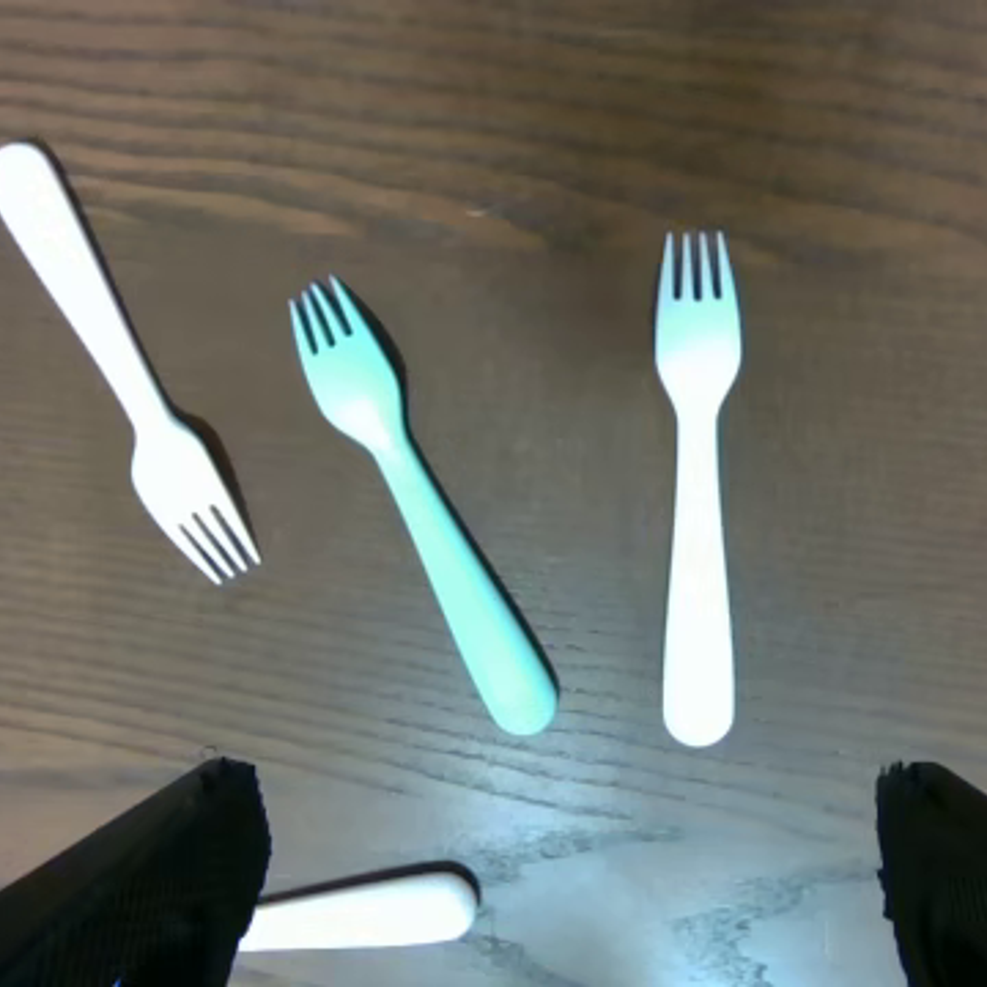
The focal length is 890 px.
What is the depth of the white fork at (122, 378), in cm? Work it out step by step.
True size: about 16.0 cm
Opposite edges: (0, 148), (227, 577)
Size in the image = sqrt((227 - 0)^2 + (577 - 148)^2) = 485 px
Depth = focal length * true size / size in the image = 890 * 16.0 / 485 = 29.4 cm
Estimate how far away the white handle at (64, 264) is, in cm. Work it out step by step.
True size: about 10.2 cm
Opposite edges: (5, 146), (143, 423)
Size in the image = sqrt((143 - 5)^2 + (423 - 146)^2) = 309 px
Depth = focal length * true size / size in the image = 890 * 10.2 / 309 = 29.4 cm
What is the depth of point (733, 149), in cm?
27.9
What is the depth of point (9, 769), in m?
0.299
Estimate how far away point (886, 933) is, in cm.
28.2
